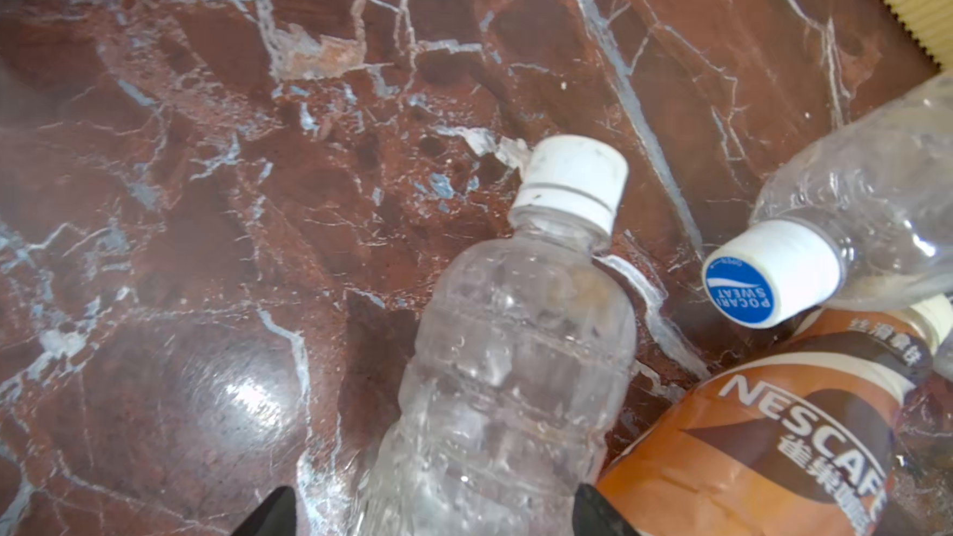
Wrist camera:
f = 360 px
Q1. As seen in the picture, which way should the gripper move horizontally to make room between itself and the white cap near (576,174)?
A1. Left.

Q2. up or down in the image to move the gripper toward the white cap near (576,174)?
A2. Up.

